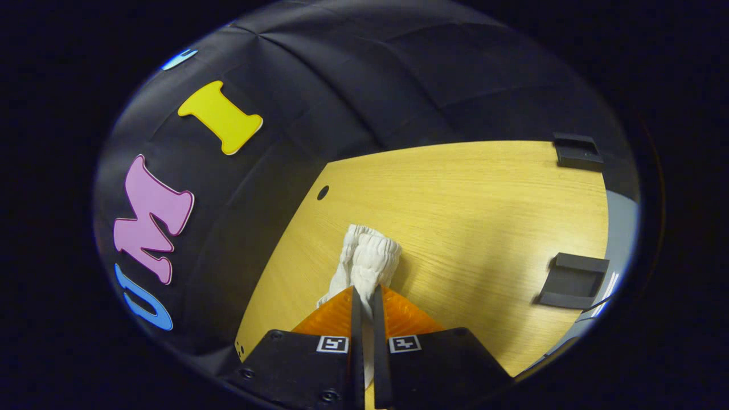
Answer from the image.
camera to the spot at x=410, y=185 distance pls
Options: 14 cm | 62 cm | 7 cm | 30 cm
30 cm
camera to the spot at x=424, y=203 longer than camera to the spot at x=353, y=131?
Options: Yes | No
No
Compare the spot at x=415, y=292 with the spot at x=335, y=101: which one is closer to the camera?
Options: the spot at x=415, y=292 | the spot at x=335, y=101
the spot at x=415, y=292
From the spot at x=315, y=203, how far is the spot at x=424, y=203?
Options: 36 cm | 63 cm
36 cm
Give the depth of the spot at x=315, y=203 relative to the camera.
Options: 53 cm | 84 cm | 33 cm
53 cm
